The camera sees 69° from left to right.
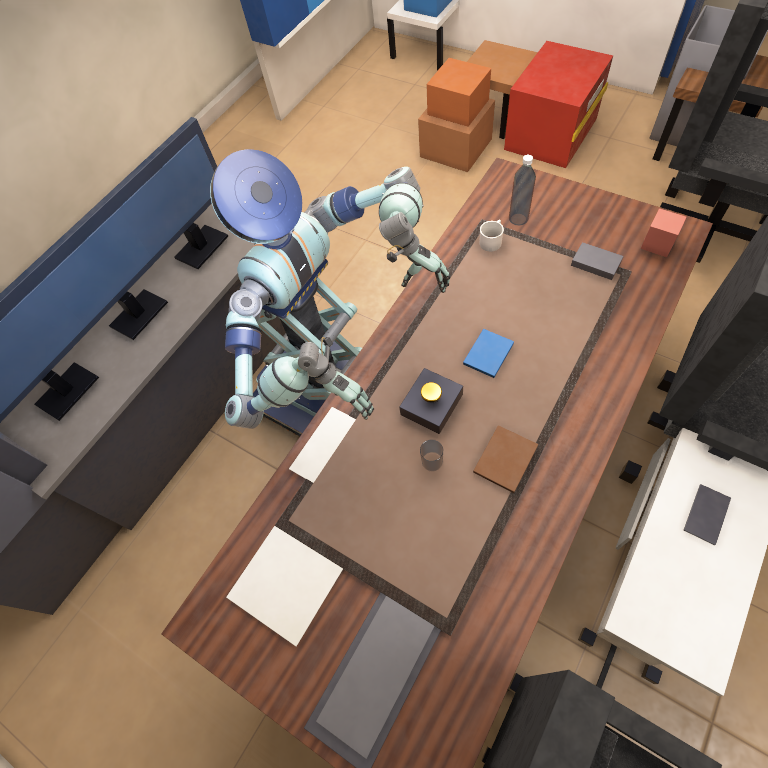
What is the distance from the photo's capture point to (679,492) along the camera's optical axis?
74.24 inches

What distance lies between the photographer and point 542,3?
3627 mm

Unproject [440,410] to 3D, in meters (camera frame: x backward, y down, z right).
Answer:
(-1.805, 0.086, 0.184)

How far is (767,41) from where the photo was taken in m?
3.87

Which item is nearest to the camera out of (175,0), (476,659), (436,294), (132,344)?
(476,659)

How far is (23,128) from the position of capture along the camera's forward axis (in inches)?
118.55

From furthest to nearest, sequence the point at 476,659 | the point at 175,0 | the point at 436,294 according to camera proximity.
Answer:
the point at 175,0 → the point at 436,294 → the point at 476,659

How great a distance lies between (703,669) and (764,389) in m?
1.02

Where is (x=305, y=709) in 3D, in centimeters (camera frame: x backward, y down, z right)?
(-149.6, 87.9, -21.2)

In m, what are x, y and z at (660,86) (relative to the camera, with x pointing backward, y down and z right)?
(-3.751, -2.013, 1.871)

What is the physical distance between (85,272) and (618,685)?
8.314 feet

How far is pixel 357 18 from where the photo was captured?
13.843 ft

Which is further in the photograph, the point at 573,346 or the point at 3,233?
the point at 3,233

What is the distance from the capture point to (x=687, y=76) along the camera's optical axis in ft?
9.98

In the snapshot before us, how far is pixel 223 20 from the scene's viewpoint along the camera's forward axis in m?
3.83

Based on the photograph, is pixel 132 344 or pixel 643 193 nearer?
pixel 132 344

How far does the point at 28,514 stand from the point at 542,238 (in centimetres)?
223.0

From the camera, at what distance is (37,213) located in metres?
3.27

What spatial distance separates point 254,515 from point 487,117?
9.345 ft

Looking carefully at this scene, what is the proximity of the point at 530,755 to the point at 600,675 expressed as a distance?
4.312 feet

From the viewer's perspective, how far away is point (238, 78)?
4095 millimetres

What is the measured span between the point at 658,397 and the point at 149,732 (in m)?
2.64

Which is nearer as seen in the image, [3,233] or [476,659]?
[476,659]
